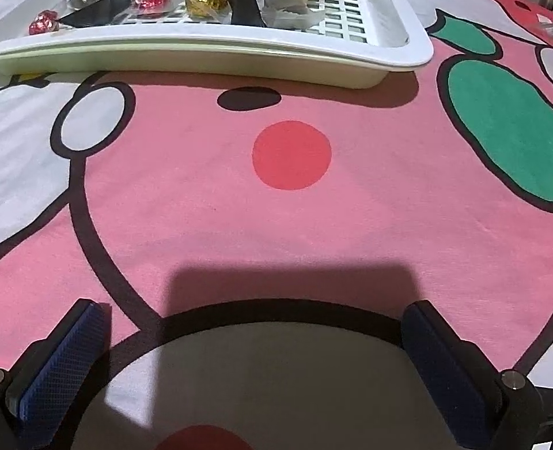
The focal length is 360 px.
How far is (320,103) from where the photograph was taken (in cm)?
17.6

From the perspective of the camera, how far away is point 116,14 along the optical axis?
0.598ft

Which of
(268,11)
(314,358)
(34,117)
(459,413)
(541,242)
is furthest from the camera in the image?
(268,11)

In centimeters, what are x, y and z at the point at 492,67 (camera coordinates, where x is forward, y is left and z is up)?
(22.0, -17.2, 11.8)

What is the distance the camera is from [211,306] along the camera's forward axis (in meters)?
0.12

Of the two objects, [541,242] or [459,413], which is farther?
[541,242]

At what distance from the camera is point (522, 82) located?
0.21 metres

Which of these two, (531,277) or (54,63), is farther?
(54,63)

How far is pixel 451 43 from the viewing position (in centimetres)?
23.3

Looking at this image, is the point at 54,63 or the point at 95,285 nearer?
the point at 95,285

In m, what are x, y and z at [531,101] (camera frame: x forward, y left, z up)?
(0.201, -0.192, 0.086)

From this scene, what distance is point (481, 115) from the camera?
0.601 feet

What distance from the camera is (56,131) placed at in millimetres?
157

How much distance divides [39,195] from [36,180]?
0.01 meters

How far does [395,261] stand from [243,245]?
0.06 metres

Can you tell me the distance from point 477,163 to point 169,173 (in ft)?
0.50

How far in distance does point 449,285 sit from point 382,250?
0.101 feet

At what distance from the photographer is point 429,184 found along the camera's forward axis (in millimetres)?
151

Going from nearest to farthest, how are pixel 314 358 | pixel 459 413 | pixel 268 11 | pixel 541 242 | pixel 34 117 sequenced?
pixel 459 413 → pixel 314 358 → pixel 541 242 → pixel 34 117 → pixel 268 11

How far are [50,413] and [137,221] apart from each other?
0.268 ft

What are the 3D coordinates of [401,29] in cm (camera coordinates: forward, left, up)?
(17.0, -7.3, 10.9)

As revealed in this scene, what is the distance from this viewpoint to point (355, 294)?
4.78 inches

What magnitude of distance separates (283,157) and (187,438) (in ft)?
0.38
